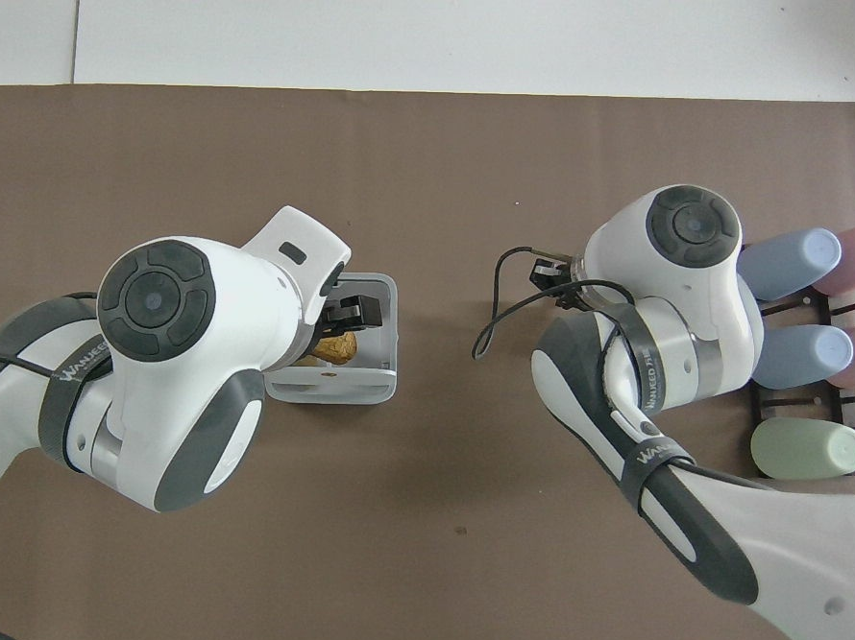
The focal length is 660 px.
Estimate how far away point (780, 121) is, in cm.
92.9
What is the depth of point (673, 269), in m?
0.511
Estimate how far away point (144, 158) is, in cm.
92.0
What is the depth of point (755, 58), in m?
0.946
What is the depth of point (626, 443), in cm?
49.1
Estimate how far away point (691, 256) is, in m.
0.511
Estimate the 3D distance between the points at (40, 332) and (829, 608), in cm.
50.8
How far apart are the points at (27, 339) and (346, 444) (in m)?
0.502
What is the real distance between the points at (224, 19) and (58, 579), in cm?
79.2
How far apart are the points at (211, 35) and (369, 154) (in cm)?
28.3
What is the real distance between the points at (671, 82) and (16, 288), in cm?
95.7
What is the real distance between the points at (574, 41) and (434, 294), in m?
0.428
